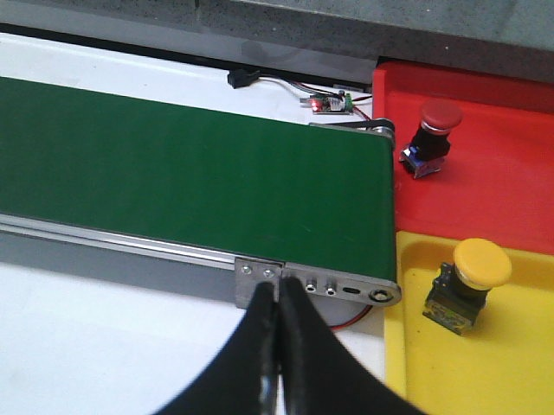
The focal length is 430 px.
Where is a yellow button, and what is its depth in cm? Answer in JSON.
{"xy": [481, 264], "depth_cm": 28.5}
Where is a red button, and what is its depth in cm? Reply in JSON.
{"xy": [437, 117], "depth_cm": 38.7}
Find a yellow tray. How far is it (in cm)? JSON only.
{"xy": [511, 372], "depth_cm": 31.5}
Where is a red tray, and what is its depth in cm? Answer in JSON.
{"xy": [493, 199], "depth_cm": 42.7}
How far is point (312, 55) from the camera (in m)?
0.530
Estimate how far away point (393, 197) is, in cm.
33.8
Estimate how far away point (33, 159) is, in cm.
33.7
